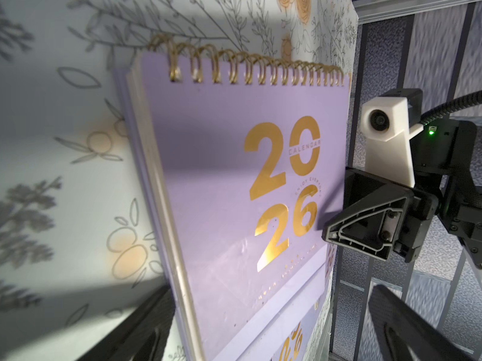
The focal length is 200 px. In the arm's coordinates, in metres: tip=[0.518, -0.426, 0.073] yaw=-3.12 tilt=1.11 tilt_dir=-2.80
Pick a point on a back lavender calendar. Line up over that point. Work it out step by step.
Back lavender calendar: pixel (239, 148)
Where the gripper would land: (221, 275)
Offset right in the image: about 0.009 m
Offset up in the image: about 0.063 m
Image right, in the arm's axes = (cos(yaw), sin(yaw)) = (cos(-3.12), sin(-3.12)) = (-1.000, -0.022)
Image up, in the arm's axes = (-sin(yaw), cos(yaw)) = (0.022, -1.000)
Move = offset right * image right + offset up * image up = 0.009 * (-1.000, -0.022) + 0.063 * (0.022, -1.000) = (-0.008, -0.063) m
Target = tip + move = (0.518, -0.426) + (-0.008, -0.063) = (0.510, -0.489) m
Distance to move = sqrt((-0.008)^2 + (-0.063)^2) = 0.064 m
Lined up before the move (within 0.02 m)? 0.064 >= 0.02, so no
